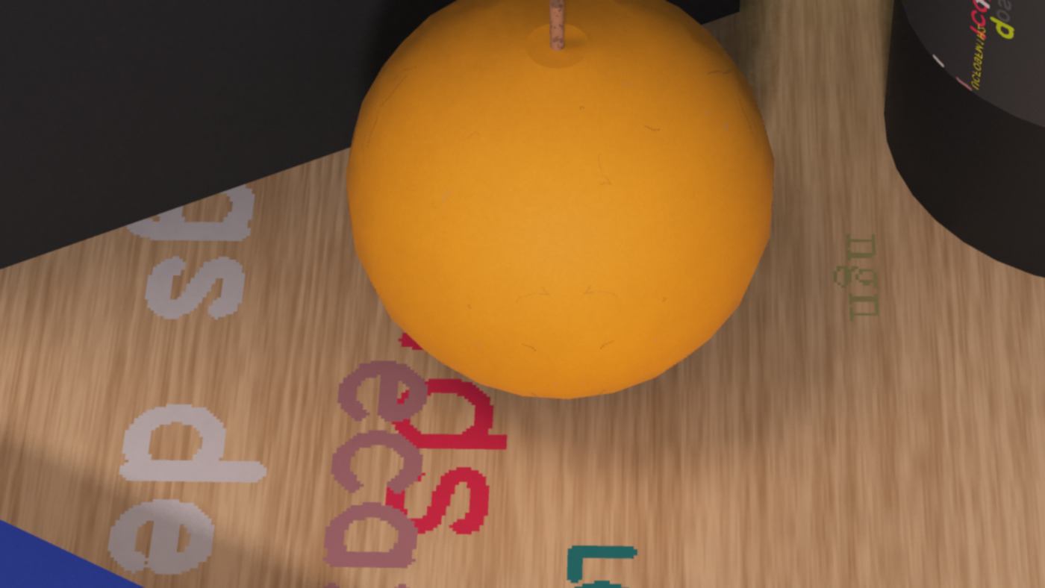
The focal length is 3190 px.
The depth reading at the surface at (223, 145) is 62.2 cm.
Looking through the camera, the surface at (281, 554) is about 57.3 cm away.
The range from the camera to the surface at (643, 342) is 56.0 cm.
